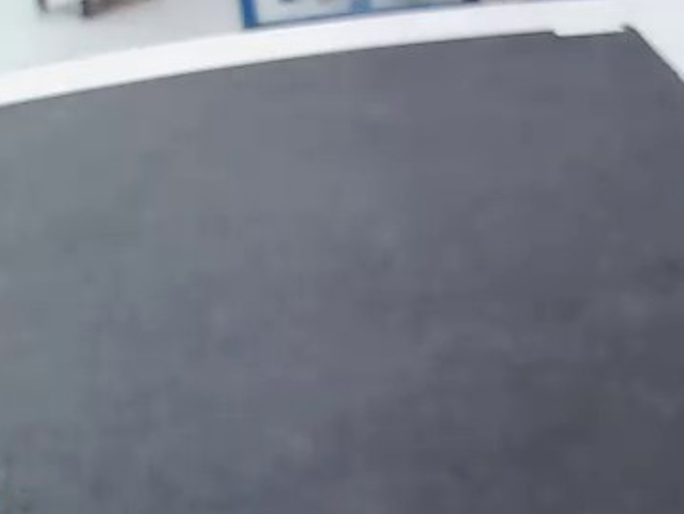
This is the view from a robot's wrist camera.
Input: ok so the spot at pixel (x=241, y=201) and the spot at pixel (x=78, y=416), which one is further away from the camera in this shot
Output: the spot at pixel (x=241, y=201)
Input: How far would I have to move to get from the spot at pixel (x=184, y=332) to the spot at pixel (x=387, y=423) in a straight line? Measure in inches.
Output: 5.5 in
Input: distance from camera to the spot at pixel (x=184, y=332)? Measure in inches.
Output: 21.0 in
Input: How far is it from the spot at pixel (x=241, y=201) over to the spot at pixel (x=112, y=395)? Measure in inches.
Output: 8.5 in
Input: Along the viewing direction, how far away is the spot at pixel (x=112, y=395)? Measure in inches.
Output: 19.3 in
